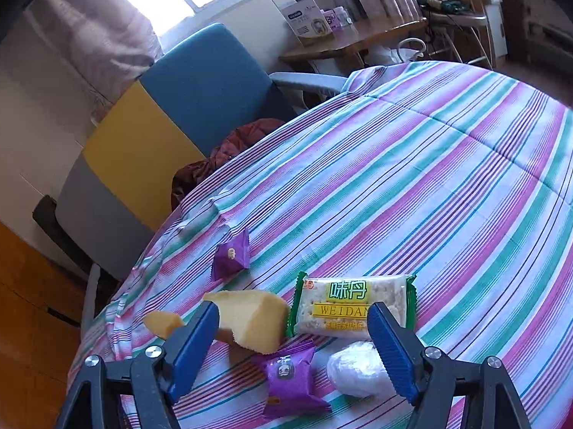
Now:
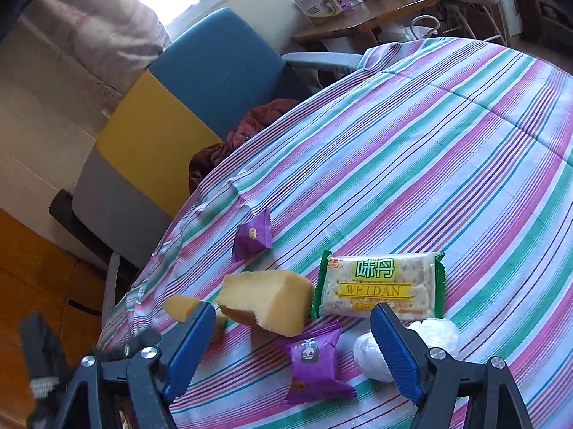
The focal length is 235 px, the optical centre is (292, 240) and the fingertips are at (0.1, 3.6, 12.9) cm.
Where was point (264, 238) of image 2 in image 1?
[242, 258]
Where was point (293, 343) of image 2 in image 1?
[269, 360]
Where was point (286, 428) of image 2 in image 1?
out of view
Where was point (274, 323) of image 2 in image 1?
[252, 340]
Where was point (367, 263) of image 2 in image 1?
[340, 285]
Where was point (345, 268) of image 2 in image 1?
[320, 289]
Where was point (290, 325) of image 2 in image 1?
[267, 343]
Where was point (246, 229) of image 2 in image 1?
[225, 249]
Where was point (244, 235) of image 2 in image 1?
[223, 254]
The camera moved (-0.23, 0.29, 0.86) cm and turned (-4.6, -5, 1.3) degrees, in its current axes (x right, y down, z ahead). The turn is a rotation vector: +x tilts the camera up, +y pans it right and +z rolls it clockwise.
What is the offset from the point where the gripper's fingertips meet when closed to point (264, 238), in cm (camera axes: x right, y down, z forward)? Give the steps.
In image 1: (242, 258)
Lens distortion: small
With the camera's turn undone = (242, 258) rotated by (4.6, 5, -1.3) degrees = (263, 240)
Disparity in y = 240 - 238 = 2 px, too small to triangulate
Depth by eye: about 26.1 cm
Right of the camera = (x - centre x) * depth / focal length = (264 - 292) * 26.1 / 235 = -3.1 cm
Down from the camera = (y - centre y) * depth / focal length = (238 - 240) * 26.1 / 235 = -0.2 cm
From the fingertips = (right, down, depth) - fingertips = (-3.1, -0.2, 26.1) - (0.1, 3.6, 12.9) = (-3.2, -3.8, 13.2) cm
Between the fingers? no
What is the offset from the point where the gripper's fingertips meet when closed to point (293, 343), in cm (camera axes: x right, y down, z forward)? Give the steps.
In image 1: (269, 360)
Lens distortion: too large to triangulate
Depth by eye: about 17.8 cm
Right of the camera: about 0.1 cm
Down from the camera: about 8.4 cm
From the fingertips = (right, down, depth) - fingertips = (0.1, 8.4, 17.8) - (0.1, 3.6, 12.9) = (0.0, 4.8, 4.9) cm
Between the fingers? no
